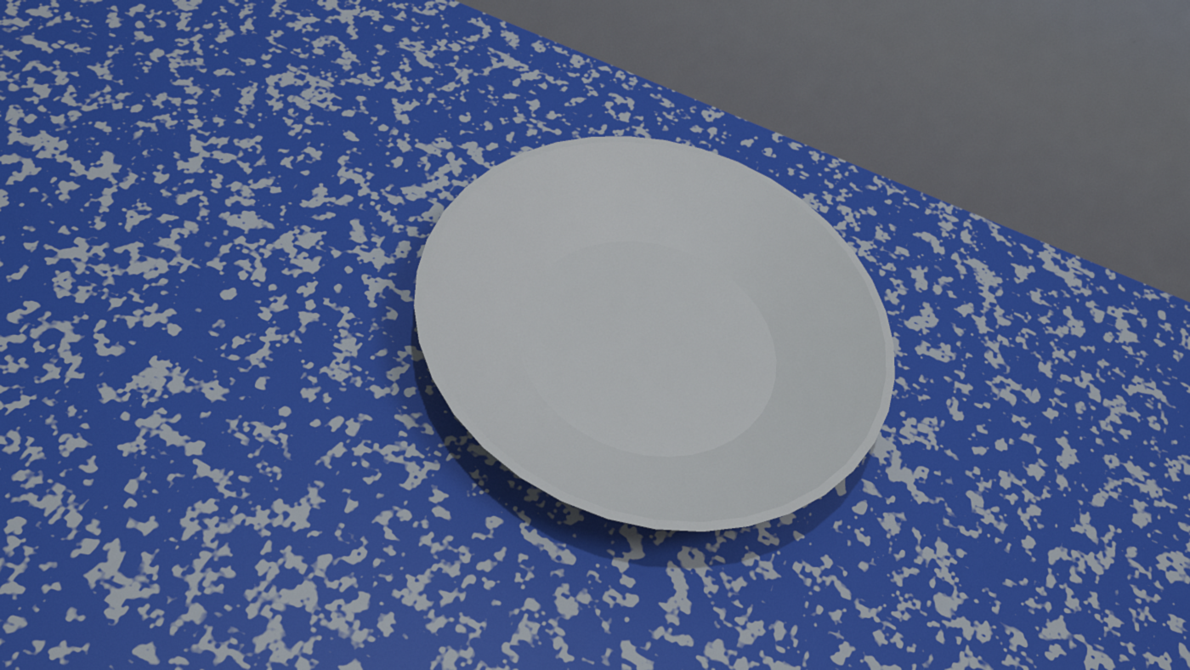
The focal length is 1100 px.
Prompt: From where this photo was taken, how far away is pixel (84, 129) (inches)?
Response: 15.6

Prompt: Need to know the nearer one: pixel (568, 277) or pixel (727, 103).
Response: pixel (568, 277)

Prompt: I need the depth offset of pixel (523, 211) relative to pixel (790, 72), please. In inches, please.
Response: -8.3

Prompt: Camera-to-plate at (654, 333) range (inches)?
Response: 15.1

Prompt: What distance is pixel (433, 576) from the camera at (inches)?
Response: 12.6

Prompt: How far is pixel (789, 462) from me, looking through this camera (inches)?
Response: 13.7

